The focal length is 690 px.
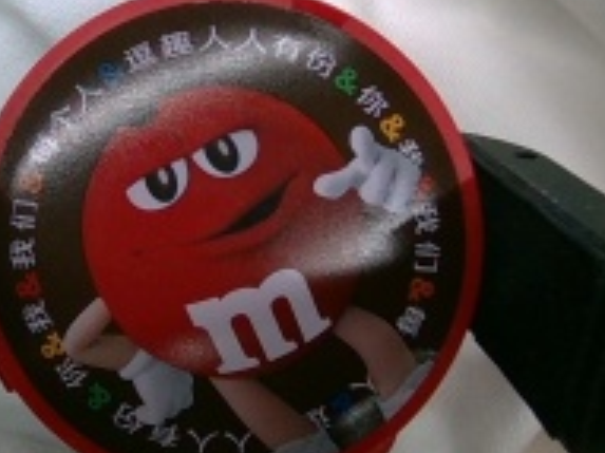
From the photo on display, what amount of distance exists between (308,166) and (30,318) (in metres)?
0.037

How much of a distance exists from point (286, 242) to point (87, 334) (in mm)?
26

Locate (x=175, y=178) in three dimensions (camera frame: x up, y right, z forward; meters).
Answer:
(0.005, -0.015, 0.078)

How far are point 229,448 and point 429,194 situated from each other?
0.125 feet

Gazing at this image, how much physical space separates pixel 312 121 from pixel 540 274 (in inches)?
1.25

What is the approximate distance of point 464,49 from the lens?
0.161 metres

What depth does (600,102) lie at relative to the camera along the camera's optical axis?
16.4 centimetres

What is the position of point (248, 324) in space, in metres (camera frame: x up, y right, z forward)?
(-0.011, -0.007, 0.081)

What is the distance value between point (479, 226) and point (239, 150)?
3.1 cm

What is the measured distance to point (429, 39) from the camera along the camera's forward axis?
0.160 metres

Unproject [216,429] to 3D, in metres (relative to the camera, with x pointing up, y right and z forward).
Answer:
(-0.024, -0.010, 0.082)

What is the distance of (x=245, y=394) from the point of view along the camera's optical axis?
8.2 cm

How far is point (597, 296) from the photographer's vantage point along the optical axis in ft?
0.258

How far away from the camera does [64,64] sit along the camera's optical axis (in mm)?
76

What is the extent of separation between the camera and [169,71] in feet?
0.255

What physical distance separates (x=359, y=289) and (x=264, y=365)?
0.047ft

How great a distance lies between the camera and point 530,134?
0.161 metres

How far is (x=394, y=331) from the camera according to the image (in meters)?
0.086
